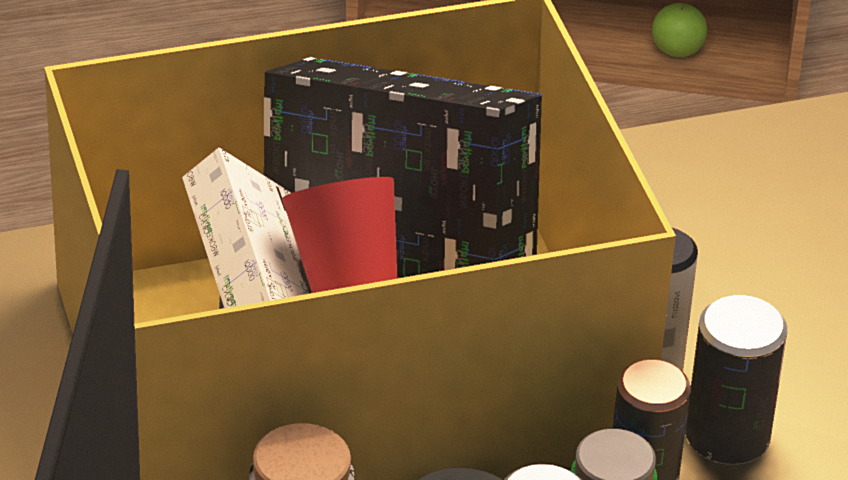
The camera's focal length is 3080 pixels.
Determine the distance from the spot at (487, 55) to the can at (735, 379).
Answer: 1.1 ft
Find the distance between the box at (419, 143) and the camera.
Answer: 7.5 ft
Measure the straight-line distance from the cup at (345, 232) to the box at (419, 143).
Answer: 0.4 ft
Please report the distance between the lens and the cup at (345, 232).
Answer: 7.2 ft
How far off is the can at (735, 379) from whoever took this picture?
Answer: 7.5 ft
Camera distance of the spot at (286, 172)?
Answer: 7.7 ft
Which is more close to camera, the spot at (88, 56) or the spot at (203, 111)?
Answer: the spot at (203, 111)
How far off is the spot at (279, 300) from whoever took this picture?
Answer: 7.1 ft
